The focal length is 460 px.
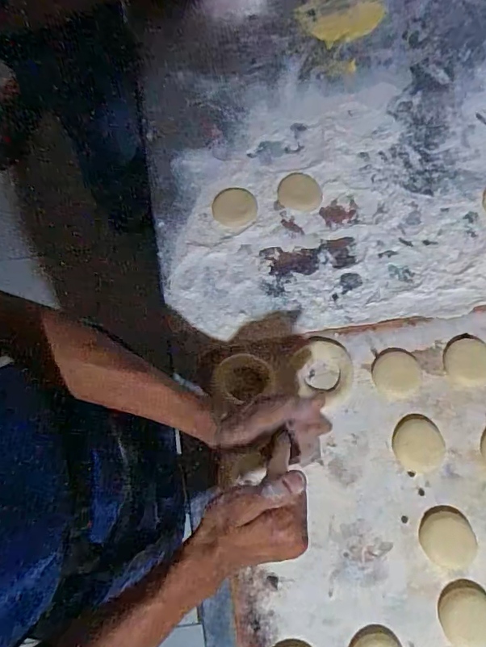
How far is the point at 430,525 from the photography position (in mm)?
494

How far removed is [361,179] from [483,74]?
0.852 ft

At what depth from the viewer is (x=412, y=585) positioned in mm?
478

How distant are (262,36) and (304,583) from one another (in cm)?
77.6

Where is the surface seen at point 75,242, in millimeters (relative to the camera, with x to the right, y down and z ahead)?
(-224, -108, 614)

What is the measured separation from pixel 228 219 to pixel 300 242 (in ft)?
0.339

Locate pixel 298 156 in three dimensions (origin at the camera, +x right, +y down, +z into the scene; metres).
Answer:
(0.079, -0.240, 0.658)

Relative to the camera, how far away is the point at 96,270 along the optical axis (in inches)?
24.09

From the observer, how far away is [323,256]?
2.002 ft

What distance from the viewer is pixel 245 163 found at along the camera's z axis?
664 millimetres

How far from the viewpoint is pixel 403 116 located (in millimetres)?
669

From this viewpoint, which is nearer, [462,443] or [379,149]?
[462,443]

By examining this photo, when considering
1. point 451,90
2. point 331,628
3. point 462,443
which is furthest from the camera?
point 451,90

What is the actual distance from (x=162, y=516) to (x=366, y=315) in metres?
0.334

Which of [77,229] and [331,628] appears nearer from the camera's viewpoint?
[331,628]

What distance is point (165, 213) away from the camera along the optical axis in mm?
636

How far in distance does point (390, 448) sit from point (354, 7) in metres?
0.669

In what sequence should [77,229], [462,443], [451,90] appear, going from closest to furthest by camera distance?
[462,443]
[77,229]
[451,90]

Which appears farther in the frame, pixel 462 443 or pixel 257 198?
pixel 257 198

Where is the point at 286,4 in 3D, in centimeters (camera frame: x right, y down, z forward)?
(7.1, -52.3, 75.3)

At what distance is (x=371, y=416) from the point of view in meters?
0.533

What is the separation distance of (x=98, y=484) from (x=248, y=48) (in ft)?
2.216

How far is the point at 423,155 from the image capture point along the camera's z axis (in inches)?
25.63
